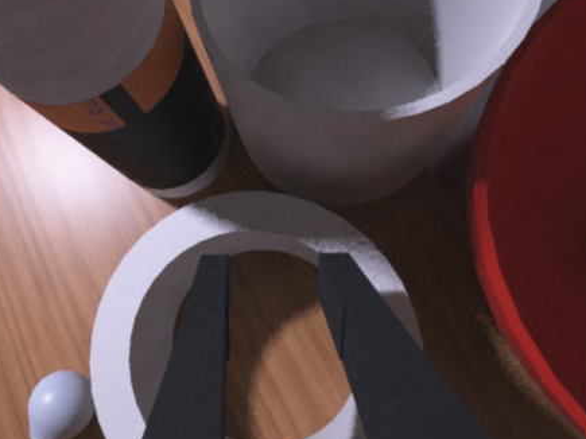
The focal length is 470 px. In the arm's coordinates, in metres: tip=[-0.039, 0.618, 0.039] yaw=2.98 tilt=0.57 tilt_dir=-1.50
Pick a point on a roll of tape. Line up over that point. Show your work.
Roll of tape: at (142, 345)
Going straight down, the gripper lands at: (286, 286)
Gap right in the picture ≈ -0.048 m
Gap up in the picture ≈ -0.021 m
Picture right, in the arm's axes = (cos(yaw), sin(yaw)) = (cos(2.98), sin(2.98)) = (-0.987, 0.161)
Picture up, in the arm's axes = (-sin(yaw), cos(yaw)) = (-0.161, -0.987)
Move = gap right · picture right + gap up · picture up = -0.048 · (-0.987, 0.161) + (-0.021) · (-0.161, -0.987) = (0.051, 0.013) m
New position = tip + move = (-0.039, 0.618) + (0.051, 0.013) = (0.012, 0.631) m
Length of the move = √(0.051² + 0.013²) = 0.053 m
Already lined up (within 0.02 m)? 0.053 ≥ 0.02, so no
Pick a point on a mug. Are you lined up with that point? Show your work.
Mug: at (363, 2)
Going straight down, the gripper lands at: (286, 286)
Gap right in the picture ≈ 0.038 m
Gap up in the picture ≈ 0.116 m
Picture right, in the arm's axes = (cos(yaw), sin(yaw)) = (cos(2.98), sin(2.98)) = (-0.987, 0.161)
Picture up, in the arm's axes = (-sin(yaw), cos(yaw)) = (-0.161, -0.987)
Move = gap right · picture right + gap up · picture up = 0.038 · (-0.987, 0.161) + 0.116 · (-0.161, -0.987) = (-0.056, -0.108) m
New position = tip + move = (-0.039, 0.618) + (-0.056, -0.108) = (-0.095, 0.510) m
Length of the move = √((-0.056)² + (-0.108)²) = 0.122 m
Lined up (within 0.02 m)? 0.122 ≥ 0.02, so no
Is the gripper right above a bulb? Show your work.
Bulb: at (55, 419)
Going straight down, the gripper lands at: (286, 286)
Gap right in the picture ≈ -0.085 m
Gap up in the picture ≈ -0.047 m
Picture right, in the arm's axes = (cos(yaw), sin(yaw)) = (cos(2.98), sin(2.98)) = (-0.987, 0.161)
Picture up, in the arm's axes = (-sin(yaw), cos(yaw)) = (-0.161, -0.987)
Move = gap right · picture right + gap up · picture up = -0.085 · (-0.987, 0.161) + (-0.047) · (-0.161, -0.987) = (0.091, 0.033) m
New position = tip + move = (-0.039, 0.618) + (0.091, 0.033) = (0.052, 0.651) m
Length of the move = √(0.091² + 0.033²) = 0.097 m
Lined up (within 0.02 m)? 0.097 ≥ 0.02, so no
